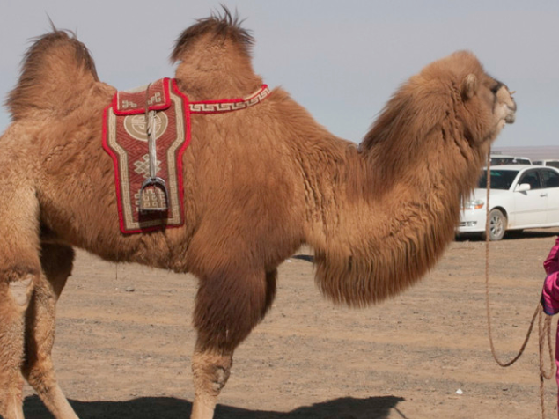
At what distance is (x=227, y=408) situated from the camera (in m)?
7.75

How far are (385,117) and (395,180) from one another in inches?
18.0

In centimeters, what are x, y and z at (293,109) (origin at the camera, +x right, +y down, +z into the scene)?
(10, -68, 651)

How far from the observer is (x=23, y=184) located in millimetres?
6325

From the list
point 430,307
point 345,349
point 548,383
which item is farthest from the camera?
point 430,307

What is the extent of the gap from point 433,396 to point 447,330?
10.1 ft

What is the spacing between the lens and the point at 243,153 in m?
6.12

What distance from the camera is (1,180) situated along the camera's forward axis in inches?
250

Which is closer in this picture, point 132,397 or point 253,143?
point 253,143

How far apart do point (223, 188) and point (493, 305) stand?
7459mm

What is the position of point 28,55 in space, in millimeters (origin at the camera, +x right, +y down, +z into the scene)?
(-1837, -1131, 7018)

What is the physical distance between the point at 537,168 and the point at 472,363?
15.5 metres

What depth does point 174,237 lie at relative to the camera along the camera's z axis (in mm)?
6199

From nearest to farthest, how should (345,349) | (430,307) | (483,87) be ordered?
(483,87) → (345,349) → (430,307)

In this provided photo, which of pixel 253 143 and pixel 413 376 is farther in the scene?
pixel 413 376

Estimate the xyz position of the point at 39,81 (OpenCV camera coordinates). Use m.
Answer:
(-1.70, -0.90, 6.77)

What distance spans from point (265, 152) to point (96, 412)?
297 centimetres

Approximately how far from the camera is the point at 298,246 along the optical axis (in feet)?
20.5

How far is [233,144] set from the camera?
6.14 m

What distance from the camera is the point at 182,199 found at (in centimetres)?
612

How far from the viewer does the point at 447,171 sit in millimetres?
5991

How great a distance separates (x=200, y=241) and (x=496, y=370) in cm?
398

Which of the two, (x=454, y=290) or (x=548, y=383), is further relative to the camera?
(x=454, y=290)
